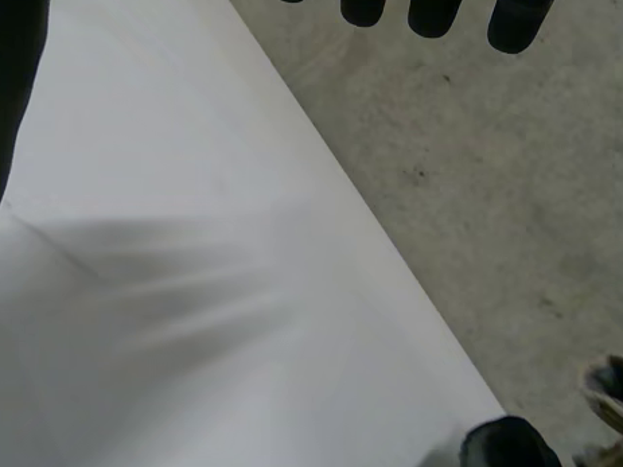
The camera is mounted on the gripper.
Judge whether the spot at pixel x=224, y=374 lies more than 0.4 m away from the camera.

nope

